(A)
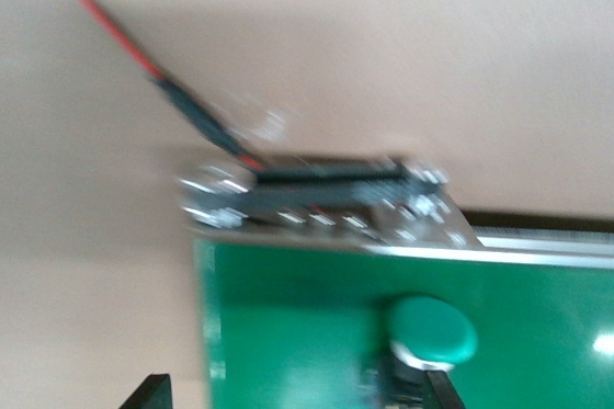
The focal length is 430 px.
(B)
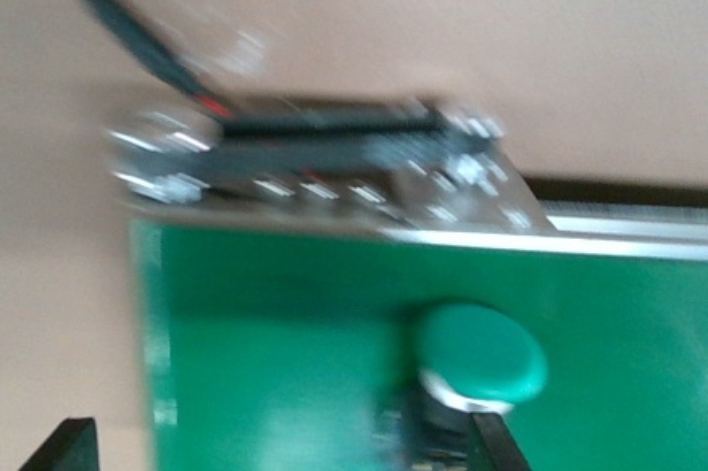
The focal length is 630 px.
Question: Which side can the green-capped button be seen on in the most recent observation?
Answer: Right

